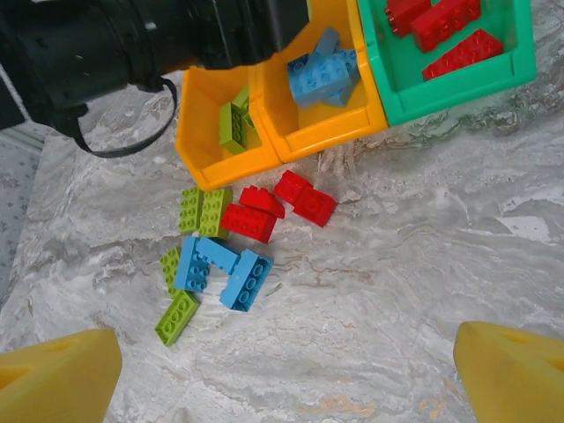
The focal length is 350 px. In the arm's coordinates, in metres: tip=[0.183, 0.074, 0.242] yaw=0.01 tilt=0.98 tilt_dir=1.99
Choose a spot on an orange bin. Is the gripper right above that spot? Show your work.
Orange bin: pixel (300, 132)
Where the gripper would land: (437, 355)
Error right in the image: about -0.086 m
Error up in the image: about 0.221 m
Image right, in the arm's axes = (cos(yaw), sin(yaw)) = (cos(0.01), sin(0.01)) = (1.000, 0.010)
Image up, in the arm's axes = (-sin(yaw), cos(yaw)) = (-0.010, 1.000)
Move = error right * image right + error up * image up = -0.086 * (1.000, 0.010) + 0.221 * (-0.010, 1.000) = (-0.088, 0.220) m
Goal = tip + move = (0.183, 0.074) + (-0.088, 0.220) = (0.095, 0.294) m
Length of the move = sqrt((-0.088)^2 + 0.220^2) = 0.237 m
Lined up (within 0.02 m)? 0.237 >= 0.02, so no
